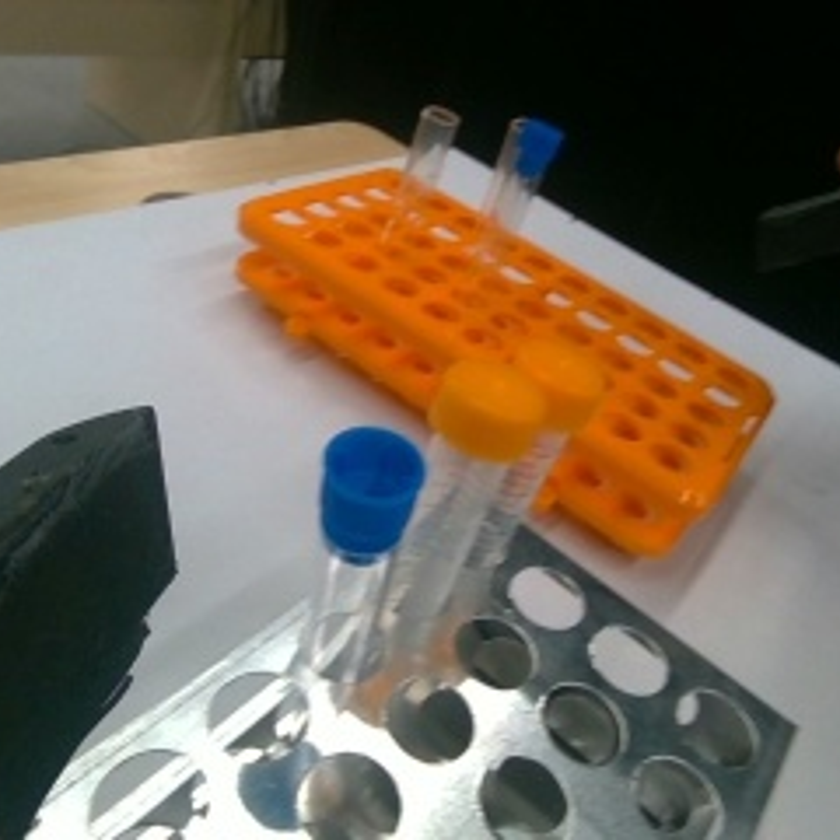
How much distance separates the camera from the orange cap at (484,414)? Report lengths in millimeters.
Somewhere near 141 millimeters.

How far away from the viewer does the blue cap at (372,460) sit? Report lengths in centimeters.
Roughly 12.4 centimeters.

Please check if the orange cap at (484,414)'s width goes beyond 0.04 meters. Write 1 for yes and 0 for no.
0

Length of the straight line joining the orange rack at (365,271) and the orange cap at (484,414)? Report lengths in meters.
Roughly 0.221 meters in a straight line.

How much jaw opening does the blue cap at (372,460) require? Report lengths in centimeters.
Looks like 1.4 centimeters.

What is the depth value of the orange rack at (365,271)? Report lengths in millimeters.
The orange rack at (365,271) sits about 346 millimeters away.

